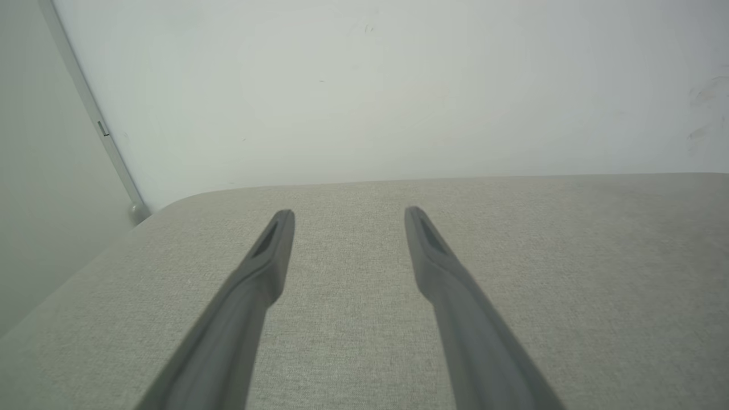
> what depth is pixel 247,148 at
Its depth is about 68.6 centimetres.
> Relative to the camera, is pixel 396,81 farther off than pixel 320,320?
yes
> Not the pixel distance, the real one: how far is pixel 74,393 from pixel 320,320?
approx 20.0 centimetres
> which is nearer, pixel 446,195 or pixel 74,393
That's pixel 74,393.
